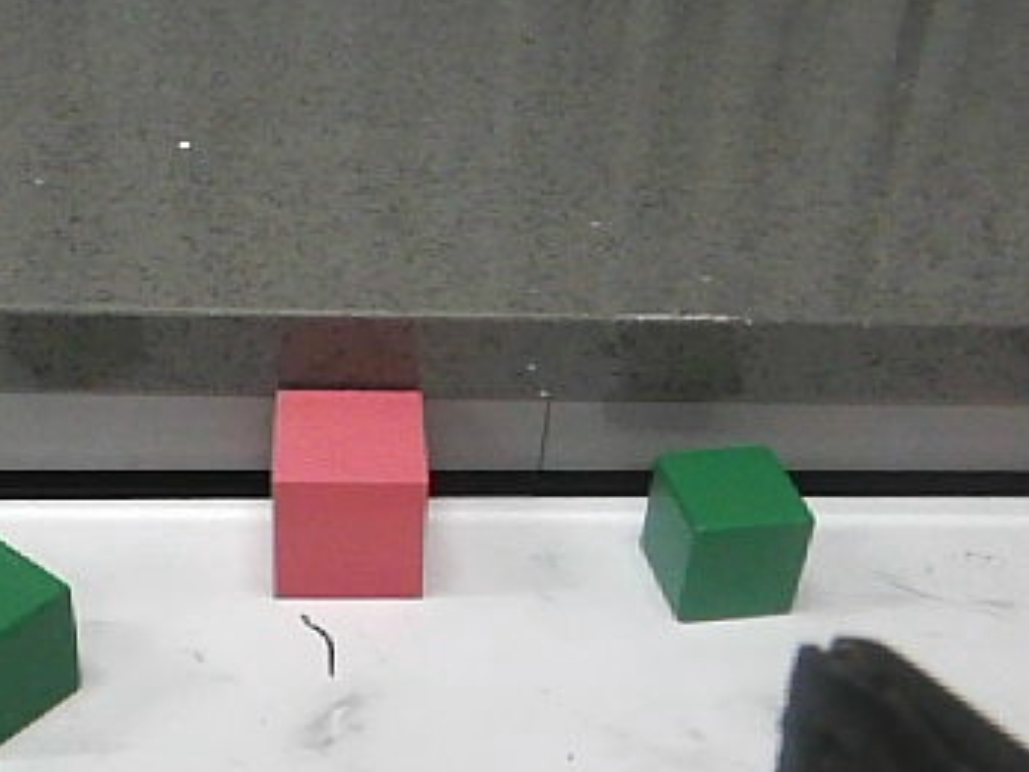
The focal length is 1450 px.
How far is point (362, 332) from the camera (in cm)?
58.3
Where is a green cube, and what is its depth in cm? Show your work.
Position in the image: (725, 525)
Endpoints: (727, 448), (727, 616)
Size in pixels = 616 − 448 = 168 px
Physical size ≈ 6.7 cm
Distance from the camera = focal length × physical size ÷ size in pixels = 1450 × 6.7 ÷ 168 = 57.8 cm
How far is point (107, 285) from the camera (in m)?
0.589
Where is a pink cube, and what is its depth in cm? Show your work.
Position in the image: (350, 448)
Endpoints: (350, 391), (350, 596)
Size in pixels = 596 − 391 = 205 px
Physical size ≈ 8.2 cm
Distance from the camera = focal length × physical size ÷ size in pixels = 1450 × 8.2 ÷ 205 = 58.0 cm
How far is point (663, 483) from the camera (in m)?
0.578
